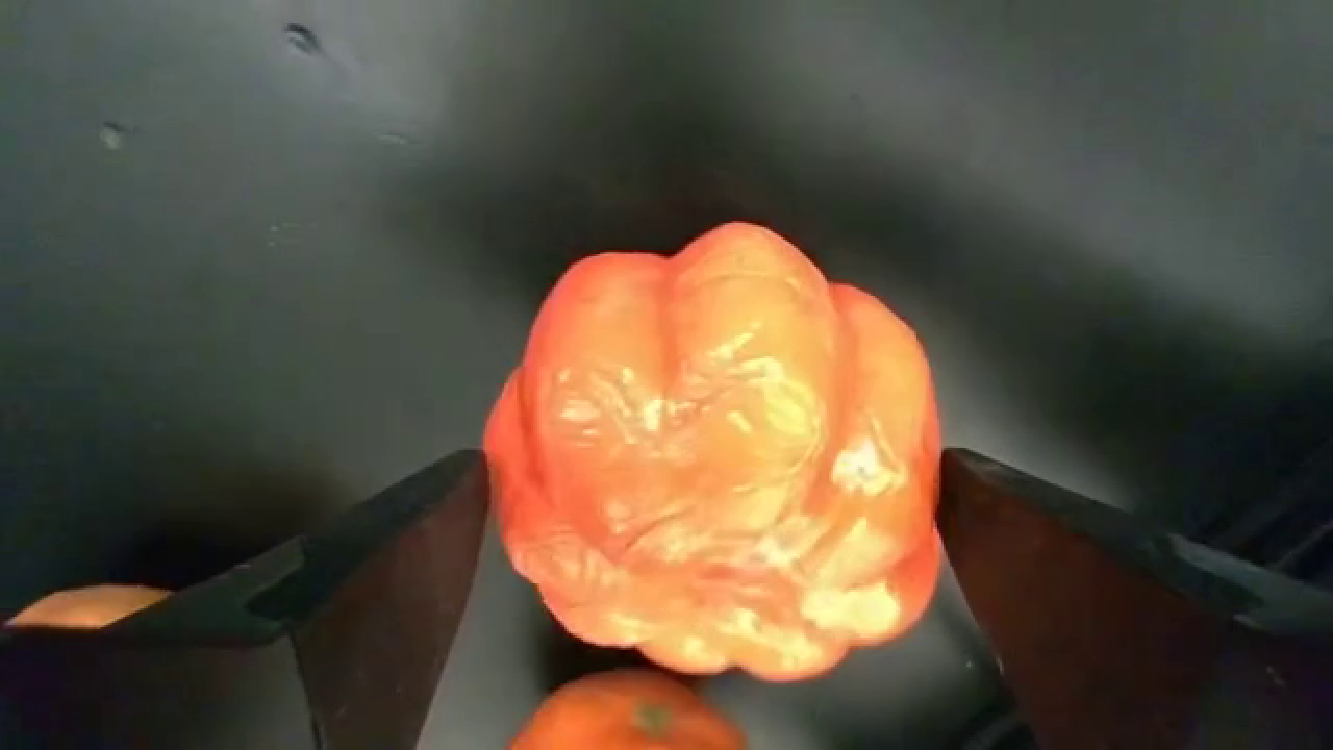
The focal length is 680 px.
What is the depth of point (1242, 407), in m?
0.155
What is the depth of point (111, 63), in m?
0.130
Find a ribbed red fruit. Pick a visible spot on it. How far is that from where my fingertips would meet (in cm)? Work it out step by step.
Where the fingertips would meet: pixel (727, 488), depth ≈ 10.9 cm
Ribbed red fruit: pixel (719, 480), depth ≈ 8.8 cm
Ahead = object depth − fingertip depth = 8.8 − 10.9 = -2.1 cm
Right of the fingertips ≈ -0.3 cm
Down from the fingertips ≈ -0.5 cm
Total distance = √(ahead² + right² + down²) = √((-2.1)² + (-0.3)² + (-0.5)²) = 2.2 cm
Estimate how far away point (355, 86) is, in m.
0.131
